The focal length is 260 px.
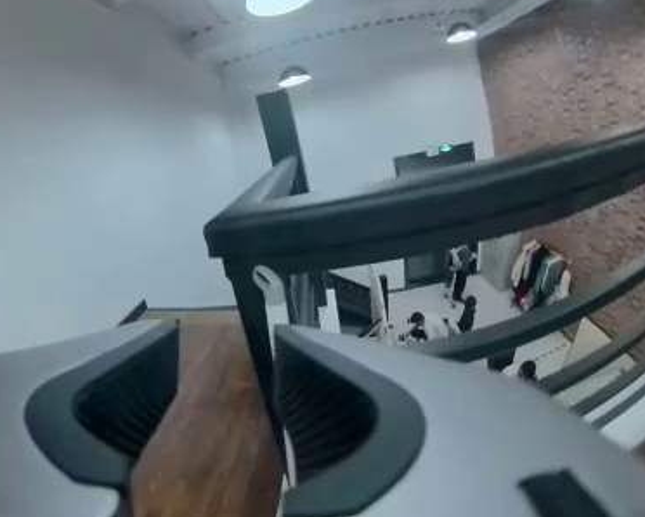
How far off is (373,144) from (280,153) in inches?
189.24

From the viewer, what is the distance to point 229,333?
1.622 metres

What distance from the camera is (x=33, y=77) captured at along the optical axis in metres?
0.650

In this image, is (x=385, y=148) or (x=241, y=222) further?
(x=385, y=148)

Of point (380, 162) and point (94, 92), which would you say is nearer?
point (94, 92)

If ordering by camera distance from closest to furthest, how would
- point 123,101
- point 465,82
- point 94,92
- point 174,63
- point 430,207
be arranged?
point 430,207 → point 94,92 → point 123,101 → point 174,63 → point 465,82

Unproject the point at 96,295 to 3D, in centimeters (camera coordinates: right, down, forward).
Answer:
(-145.9, 34.3, 135.8)

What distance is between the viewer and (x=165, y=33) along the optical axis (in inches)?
81.80

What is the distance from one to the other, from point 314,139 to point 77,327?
5202mm

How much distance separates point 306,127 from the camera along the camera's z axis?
16.692ft

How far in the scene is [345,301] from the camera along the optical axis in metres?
5.367

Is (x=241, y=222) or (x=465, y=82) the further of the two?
(x=465, y=82)

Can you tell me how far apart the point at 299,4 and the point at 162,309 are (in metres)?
2.616

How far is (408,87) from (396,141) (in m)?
1.186

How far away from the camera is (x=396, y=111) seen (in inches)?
205.18

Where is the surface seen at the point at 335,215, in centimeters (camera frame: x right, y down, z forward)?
(1.2, -3.8, 24.3)

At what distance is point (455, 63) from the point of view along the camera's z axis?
4.946m

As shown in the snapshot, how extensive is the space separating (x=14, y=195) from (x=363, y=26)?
628.8 cm

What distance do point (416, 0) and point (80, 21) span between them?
537.9 centimetres

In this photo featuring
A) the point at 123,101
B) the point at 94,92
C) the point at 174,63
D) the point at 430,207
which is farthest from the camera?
the point at 174,63

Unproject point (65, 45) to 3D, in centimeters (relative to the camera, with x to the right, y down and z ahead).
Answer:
(-165.6, -139.7, 79.9)

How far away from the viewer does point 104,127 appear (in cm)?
133.9

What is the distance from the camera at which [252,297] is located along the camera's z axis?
287 mm
